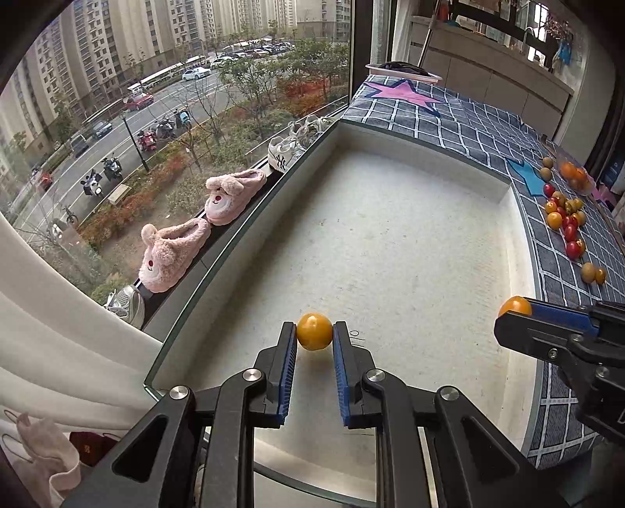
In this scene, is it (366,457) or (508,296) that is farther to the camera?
(508,296)

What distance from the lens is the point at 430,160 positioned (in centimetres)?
21.9

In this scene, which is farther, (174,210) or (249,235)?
(174,210)

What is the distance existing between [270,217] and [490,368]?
188 millimetres

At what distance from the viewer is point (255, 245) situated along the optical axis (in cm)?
16.0

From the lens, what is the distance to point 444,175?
224 mm

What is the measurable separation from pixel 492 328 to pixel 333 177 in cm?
18.8

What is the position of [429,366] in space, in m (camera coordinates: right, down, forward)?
(0.069, 0.060, 0.125)

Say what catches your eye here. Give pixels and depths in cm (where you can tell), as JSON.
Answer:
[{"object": "shallow white tray", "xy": [391, 242], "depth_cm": 17.4}, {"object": "small round orange tomato", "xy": [313, 331], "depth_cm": 11.3}, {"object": "window", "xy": [156, 117]}]

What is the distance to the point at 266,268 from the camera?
0.162 meters

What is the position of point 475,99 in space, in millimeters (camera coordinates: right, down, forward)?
(1078, -1126, 1048)

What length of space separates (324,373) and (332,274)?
6.4 cm

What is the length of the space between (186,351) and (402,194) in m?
0.210

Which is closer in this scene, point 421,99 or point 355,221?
point 355,221

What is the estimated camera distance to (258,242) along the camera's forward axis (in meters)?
0.163

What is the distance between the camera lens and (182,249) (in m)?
0.573

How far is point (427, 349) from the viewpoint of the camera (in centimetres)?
13.0

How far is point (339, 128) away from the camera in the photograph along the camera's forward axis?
226 mm
